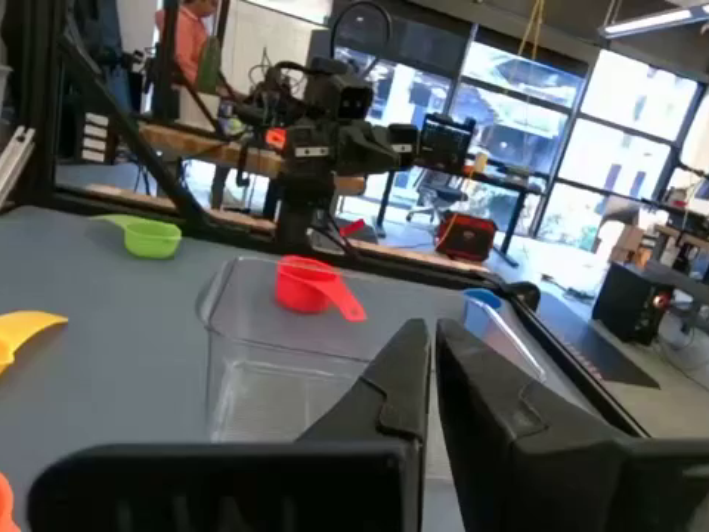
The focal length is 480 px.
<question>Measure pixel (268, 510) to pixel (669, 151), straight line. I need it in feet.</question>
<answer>18.3 ft</answer>
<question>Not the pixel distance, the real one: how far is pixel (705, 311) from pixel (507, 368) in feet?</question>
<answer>13.3 ft</answer>
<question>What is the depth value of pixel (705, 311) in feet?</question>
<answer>10.7 ft</answer>
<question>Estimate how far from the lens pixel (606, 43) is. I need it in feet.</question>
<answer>14.0 ft</answer>
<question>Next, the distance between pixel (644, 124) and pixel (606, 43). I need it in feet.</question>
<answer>2.8 ft</answer>
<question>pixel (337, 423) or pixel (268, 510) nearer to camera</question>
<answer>pixel (268, 510)</answer>
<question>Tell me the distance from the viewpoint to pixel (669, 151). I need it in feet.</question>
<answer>14.8 ft</answer>
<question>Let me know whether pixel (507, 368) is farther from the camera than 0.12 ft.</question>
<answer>yes</answer>
